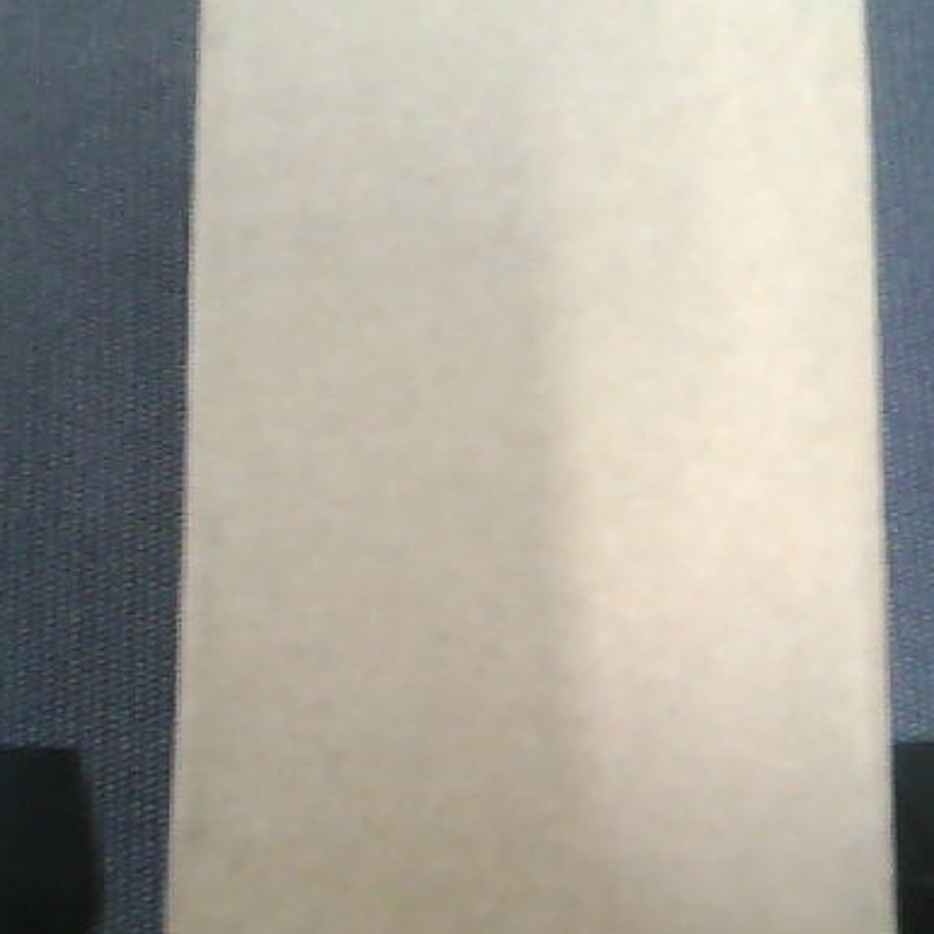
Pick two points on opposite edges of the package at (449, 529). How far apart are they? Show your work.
Physical span ≈ 4.8 cm
Edge pixels: (185, 529), (881, 529)
Apparent span = 881 - 185 = 696 px
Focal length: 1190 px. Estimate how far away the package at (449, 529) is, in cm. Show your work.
Depth = focal length × physical span / apparent span = 1190 × 4.8 / 696 = 8.2 cm
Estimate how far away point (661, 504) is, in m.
0.083
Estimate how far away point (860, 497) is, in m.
0.083
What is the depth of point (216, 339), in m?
0.086
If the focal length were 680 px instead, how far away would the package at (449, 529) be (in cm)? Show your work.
Depth = focal length × physical span / apparent span = 680 × 4.8 / 696 = 4.7 cm
